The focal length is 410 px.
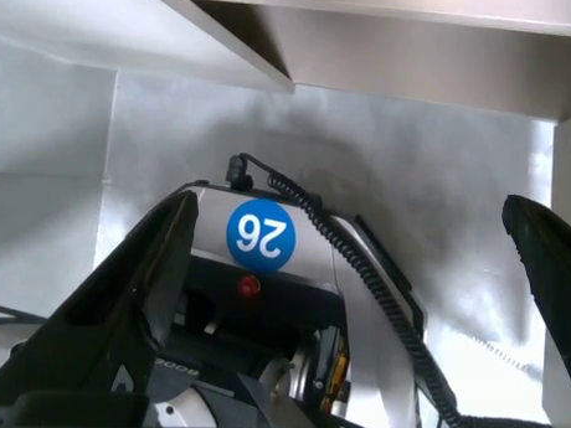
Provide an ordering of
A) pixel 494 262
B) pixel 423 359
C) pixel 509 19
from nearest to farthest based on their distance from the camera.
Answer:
pixel 509 19 < pixel 423 359 < pixel 494 262

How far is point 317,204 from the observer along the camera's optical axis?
0.521 metres

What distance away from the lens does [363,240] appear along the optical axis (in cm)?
51.5

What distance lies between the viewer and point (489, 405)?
0.689 m

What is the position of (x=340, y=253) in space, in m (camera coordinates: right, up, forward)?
(0.071, -0.050, 0.515)

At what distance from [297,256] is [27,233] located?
58.3 centimetres

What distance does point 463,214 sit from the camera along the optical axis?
2.189 feet

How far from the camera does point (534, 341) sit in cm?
65.0

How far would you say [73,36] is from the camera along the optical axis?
0.528 m

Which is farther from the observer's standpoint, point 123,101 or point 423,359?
point 123,101

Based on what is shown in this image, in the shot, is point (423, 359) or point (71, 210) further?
point (71, 210)

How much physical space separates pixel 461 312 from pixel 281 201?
0.390 meters

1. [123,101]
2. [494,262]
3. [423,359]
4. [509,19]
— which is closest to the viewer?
[509,19]

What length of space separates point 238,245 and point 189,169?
34.2 centimetres

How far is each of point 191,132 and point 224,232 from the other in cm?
34.6

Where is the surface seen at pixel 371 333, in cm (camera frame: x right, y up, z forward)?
(11.0, -15.1, 50.8)

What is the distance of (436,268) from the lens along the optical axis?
692mm

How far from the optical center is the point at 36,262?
856mm

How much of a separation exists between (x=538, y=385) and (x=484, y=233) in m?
0.277

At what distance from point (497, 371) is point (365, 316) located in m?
0.346

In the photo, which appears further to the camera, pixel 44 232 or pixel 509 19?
pixel 44 232

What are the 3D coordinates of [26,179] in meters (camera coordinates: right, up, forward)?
(-0.475, 0.064, 0.799)

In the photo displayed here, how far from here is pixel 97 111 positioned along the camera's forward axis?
0.889 meters
